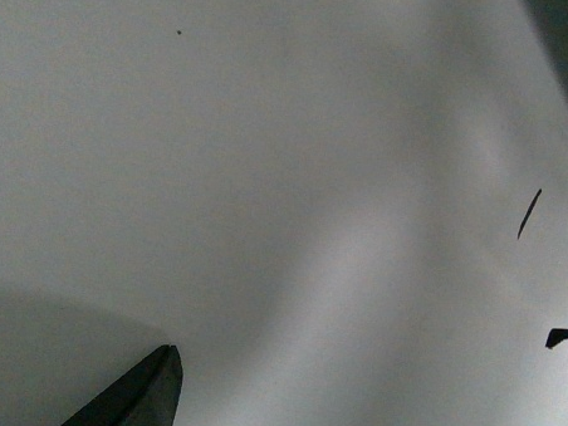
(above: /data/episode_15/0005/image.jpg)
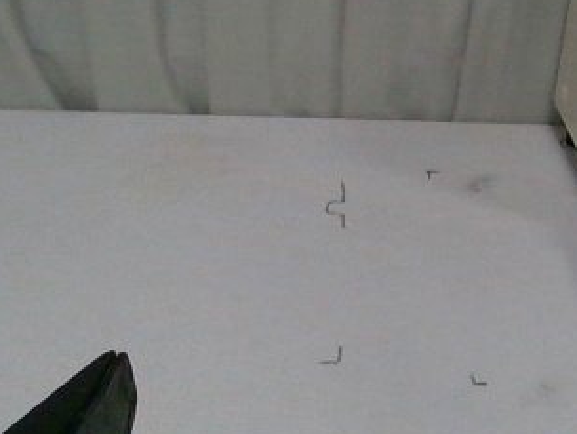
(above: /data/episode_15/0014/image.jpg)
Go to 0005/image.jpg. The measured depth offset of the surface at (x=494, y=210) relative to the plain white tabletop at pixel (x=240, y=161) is 69mm.
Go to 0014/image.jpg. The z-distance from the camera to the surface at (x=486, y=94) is 689mm.
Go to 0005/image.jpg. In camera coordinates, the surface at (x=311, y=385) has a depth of 129mm.
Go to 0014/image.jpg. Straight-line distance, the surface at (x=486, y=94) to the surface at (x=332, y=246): 233mm.
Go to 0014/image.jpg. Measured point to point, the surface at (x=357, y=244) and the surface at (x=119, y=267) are 175mm apart.
